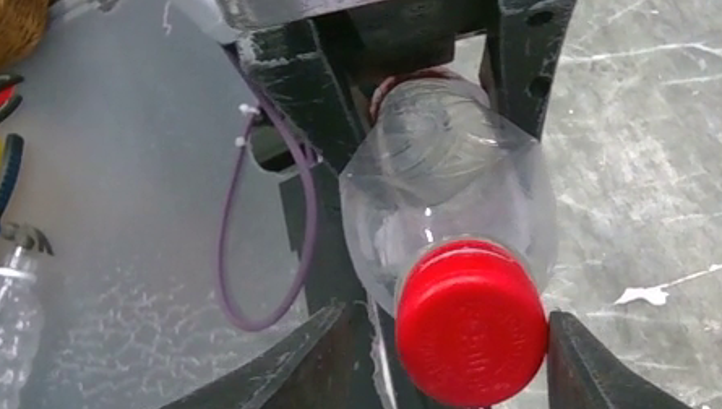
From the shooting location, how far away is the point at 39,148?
0.788 m

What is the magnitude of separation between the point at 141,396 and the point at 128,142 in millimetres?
252

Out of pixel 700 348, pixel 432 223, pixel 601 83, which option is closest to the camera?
pixel 432 223

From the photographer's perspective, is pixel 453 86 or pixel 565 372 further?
pixel 453 86

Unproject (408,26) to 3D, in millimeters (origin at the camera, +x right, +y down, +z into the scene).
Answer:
(15, -53, 212)

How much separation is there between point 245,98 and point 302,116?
0.471 m

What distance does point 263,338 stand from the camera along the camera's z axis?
1.866ft

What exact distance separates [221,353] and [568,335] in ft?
1.630

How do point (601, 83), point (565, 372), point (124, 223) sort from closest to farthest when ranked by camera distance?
point (565, 372)
point (601, 83)
point (124, 223)

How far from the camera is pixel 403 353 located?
5.66 inches

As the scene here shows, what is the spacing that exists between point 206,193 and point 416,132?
1.522 ft

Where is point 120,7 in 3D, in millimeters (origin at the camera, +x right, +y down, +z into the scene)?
(-250, -209, 808)

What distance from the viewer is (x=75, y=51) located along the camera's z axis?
0.820 m

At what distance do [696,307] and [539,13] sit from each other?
0.311m

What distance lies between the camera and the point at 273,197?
2.015 feet

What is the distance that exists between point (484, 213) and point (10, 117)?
772mm

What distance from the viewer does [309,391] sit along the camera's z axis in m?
0.114

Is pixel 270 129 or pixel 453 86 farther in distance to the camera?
pixel 270 129

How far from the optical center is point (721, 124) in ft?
1.498

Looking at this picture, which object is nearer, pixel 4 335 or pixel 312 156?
pixel 312 156

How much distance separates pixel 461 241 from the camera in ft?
0.505

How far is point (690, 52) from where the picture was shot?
48.6cm

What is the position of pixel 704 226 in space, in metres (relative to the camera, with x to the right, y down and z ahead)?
(0.228, 0.014, 0.438)
